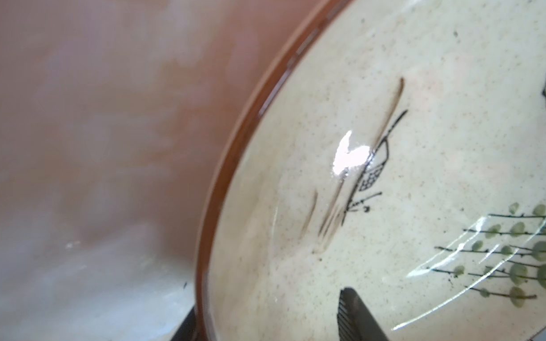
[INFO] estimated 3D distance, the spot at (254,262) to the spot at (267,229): 11 mm
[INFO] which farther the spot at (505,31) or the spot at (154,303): the spot at (154,303)
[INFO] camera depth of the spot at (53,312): 90 mm
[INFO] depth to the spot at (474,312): 155 mm
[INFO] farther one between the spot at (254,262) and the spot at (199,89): the spot at (254,262)
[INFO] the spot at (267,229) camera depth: 98 mm
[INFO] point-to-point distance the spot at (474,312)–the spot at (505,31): 130 mm
